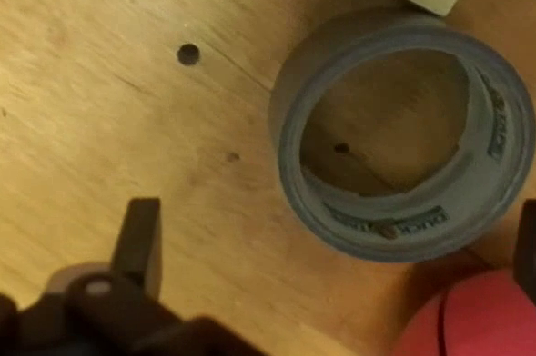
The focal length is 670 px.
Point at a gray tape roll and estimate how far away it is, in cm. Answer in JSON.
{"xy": [409, 226], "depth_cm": 26.4}
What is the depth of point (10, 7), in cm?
27.4
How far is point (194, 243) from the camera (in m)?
0.307
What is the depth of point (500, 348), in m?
0.231
